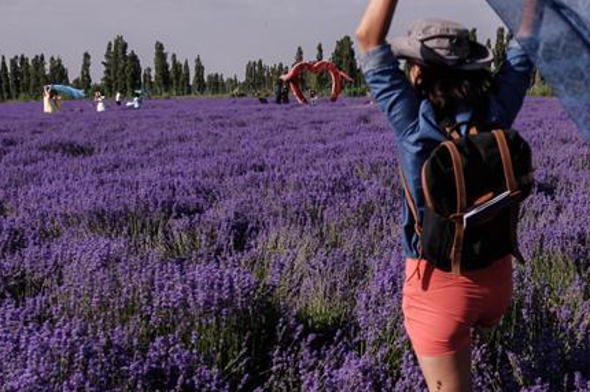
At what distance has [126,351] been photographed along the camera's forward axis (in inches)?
97.0

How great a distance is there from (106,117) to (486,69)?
16561mm

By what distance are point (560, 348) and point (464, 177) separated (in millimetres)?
1214

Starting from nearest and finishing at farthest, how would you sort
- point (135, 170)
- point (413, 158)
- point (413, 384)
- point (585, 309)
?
1. point (413, 158)
2. point (413, 384)
3. point (585, 309)
4. point (135, 170)

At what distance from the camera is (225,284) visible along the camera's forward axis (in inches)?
113

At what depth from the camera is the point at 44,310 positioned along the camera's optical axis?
2914 mm

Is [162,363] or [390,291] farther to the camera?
[390,291]

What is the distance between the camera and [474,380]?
2472mm

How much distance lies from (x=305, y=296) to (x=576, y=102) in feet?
5.43

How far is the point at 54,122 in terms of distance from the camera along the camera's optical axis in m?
16.0

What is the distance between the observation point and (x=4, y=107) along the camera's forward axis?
31.6 metres

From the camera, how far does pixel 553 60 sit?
200 centimetres

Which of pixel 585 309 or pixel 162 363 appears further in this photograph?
pixel 585 309

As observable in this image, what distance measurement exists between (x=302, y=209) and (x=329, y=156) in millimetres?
3006

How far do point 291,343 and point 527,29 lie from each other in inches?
62.7

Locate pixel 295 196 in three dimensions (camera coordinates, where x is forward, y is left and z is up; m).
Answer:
(5.15, -0.01, 0.00)

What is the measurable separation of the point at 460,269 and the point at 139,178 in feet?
15.2

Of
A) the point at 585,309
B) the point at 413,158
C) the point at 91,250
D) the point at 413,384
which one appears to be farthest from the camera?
the point at 91,250

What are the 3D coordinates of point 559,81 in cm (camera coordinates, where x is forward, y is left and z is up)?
(200, -82, 36)

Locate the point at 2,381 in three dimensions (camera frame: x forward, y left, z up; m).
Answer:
(2.07, 0.90, -0.56)

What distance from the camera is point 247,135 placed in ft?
37.9

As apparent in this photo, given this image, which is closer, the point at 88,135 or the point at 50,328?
the point at 50,328

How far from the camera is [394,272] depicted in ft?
10.4
